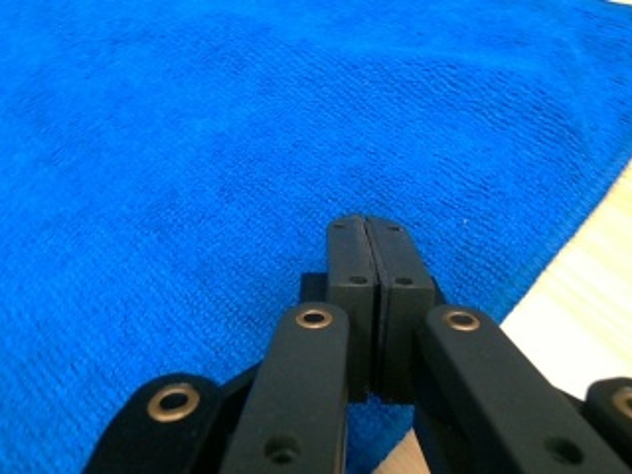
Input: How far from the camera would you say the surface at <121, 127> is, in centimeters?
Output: It's about 18.2 centimeters away.
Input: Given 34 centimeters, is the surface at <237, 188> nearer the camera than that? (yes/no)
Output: Yes.
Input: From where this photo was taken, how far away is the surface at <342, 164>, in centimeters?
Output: Approximately 15.9 centimeters.
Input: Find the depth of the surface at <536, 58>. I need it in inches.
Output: Roughly 6.6 inches from the viewpoint.
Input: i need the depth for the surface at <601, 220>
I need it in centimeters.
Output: Its depth is about 13.3 centimeters.
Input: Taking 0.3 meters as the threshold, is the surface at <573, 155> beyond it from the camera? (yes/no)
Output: No.
